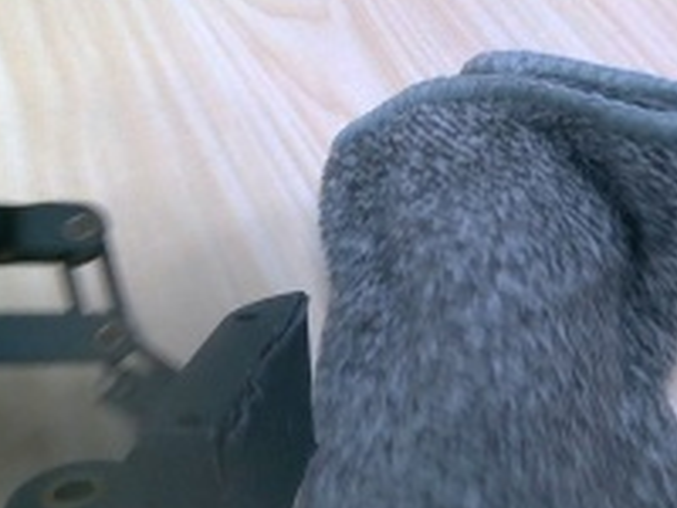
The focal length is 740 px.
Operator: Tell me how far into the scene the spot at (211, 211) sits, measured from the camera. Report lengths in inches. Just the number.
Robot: 8.7
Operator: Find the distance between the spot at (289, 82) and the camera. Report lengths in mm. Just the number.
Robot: 241
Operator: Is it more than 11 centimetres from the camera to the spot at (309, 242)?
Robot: yep
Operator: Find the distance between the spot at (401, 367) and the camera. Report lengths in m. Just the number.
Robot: 0.118
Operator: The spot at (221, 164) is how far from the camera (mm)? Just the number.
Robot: 230
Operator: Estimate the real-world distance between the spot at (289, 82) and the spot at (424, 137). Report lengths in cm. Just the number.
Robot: 9.9
